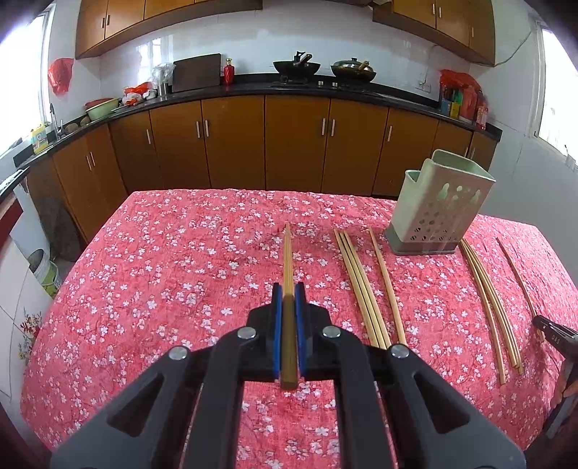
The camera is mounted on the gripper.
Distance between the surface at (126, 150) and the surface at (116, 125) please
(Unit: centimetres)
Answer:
Estimated: 20.2 cm.
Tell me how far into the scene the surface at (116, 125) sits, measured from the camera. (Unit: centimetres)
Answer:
About 102.7 cm from the camera.
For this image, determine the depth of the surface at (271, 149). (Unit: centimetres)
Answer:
It's about 125.3 cm away.
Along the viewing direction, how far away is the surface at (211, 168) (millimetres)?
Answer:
Estimated at 1314 mm.
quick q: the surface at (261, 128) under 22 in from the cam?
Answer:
no
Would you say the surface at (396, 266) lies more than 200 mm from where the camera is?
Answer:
yes
